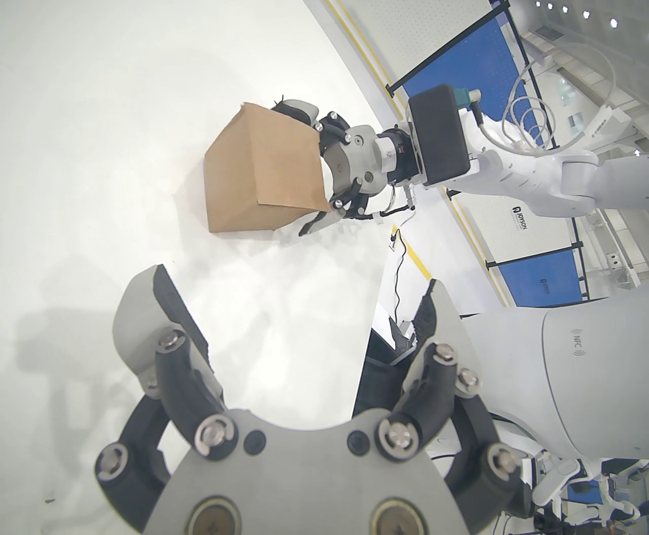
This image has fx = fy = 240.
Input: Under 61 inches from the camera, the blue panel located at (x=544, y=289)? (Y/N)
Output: N
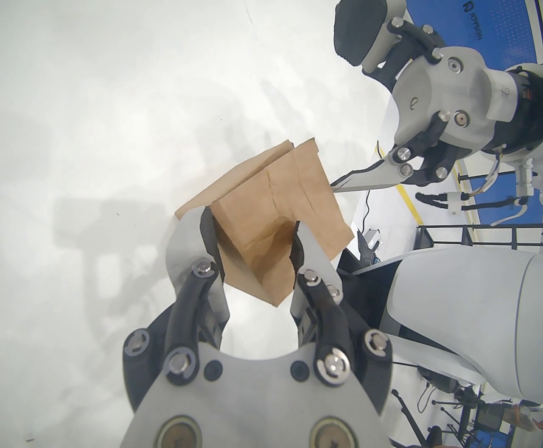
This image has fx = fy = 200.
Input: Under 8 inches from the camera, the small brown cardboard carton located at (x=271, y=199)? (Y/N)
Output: Y
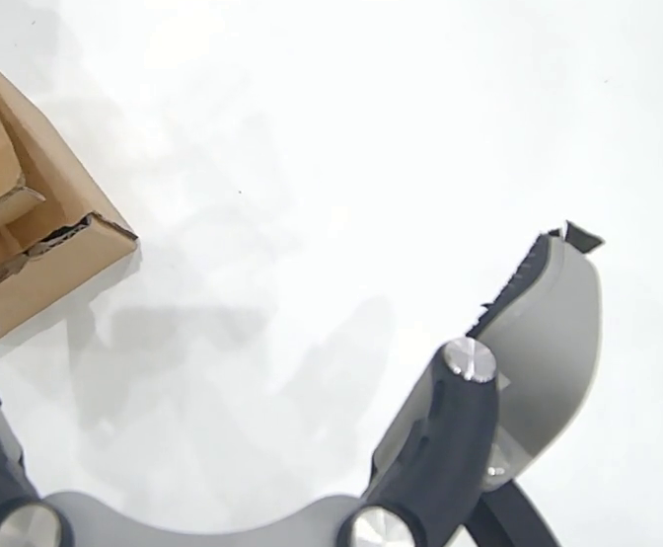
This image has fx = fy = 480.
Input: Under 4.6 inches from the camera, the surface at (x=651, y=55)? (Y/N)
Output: N
